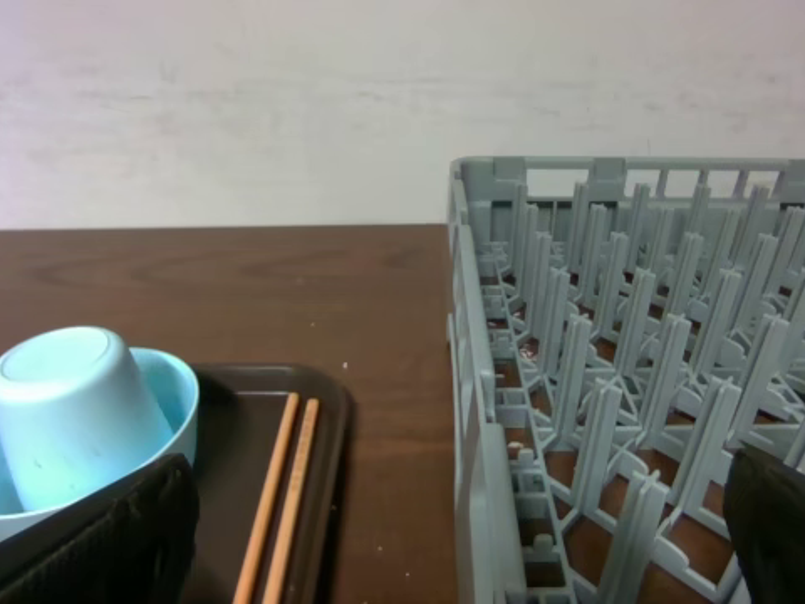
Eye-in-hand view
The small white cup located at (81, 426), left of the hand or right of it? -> Left
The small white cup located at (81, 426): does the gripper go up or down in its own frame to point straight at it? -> Down
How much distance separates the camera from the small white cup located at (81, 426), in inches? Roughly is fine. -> 10 inches
